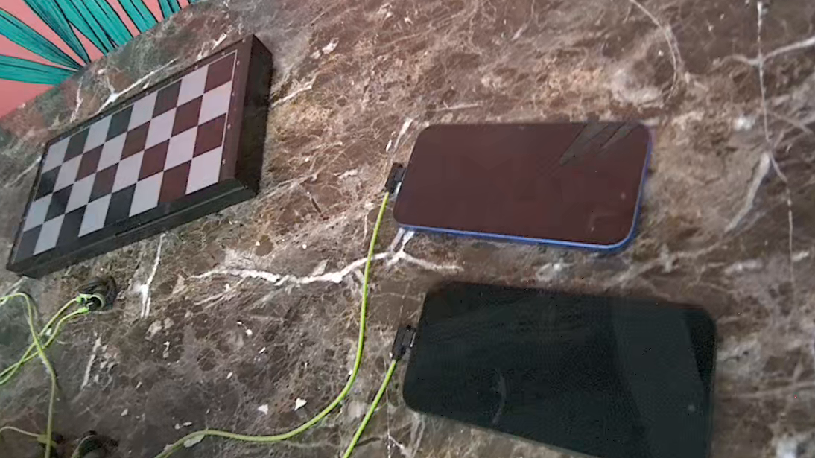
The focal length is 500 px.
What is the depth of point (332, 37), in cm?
42.8
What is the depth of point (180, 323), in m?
0.38
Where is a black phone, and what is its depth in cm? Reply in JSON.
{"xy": [577, 371], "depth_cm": 23.7}
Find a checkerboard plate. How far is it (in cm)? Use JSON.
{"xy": [160, 161], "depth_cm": 41.9}
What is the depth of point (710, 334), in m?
0.22
